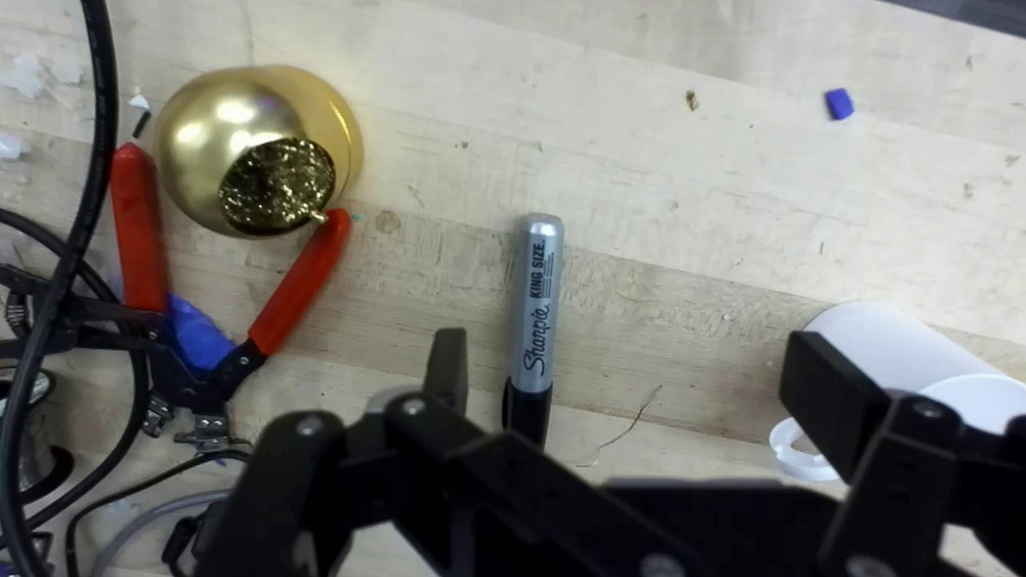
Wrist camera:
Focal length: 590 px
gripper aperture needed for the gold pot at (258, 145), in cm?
Close to 8.0 cm.
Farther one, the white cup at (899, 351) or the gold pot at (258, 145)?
I'd go with the white cup.
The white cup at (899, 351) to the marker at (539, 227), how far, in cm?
My estimate is 16.5 cm.
